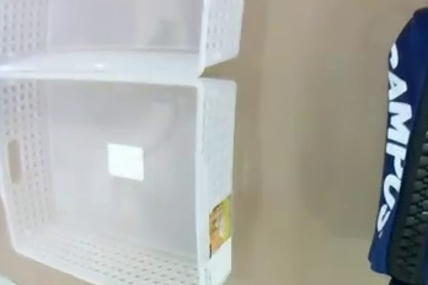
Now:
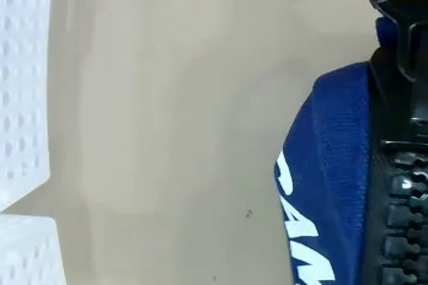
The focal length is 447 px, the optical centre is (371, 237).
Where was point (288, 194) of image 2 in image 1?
[394, 68]
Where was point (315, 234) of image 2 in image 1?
[405, 90]
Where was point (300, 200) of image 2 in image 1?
[400, 69]
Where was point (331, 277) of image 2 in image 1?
[409, 117]
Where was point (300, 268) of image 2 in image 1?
[392, 117]
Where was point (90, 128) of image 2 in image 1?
[271, 28]
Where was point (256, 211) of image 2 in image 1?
[371, 87]
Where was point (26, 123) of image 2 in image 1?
[232, 18]
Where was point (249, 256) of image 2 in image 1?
[363, 114]
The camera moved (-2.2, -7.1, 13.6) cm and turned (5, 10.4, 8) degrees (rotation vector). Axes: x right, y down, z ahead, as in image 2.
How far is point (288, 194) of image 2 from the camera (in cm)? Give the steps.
In image 1: (394, 68)
Lens distortion: too large to triangulate
Depth by eye ≈ 15.3 cm
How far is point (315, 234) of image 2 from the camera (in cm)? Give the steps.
In image 1: (405, 90)
Lens distortion: too large to triangulate
Depth by eye ≈ 15.9 cm
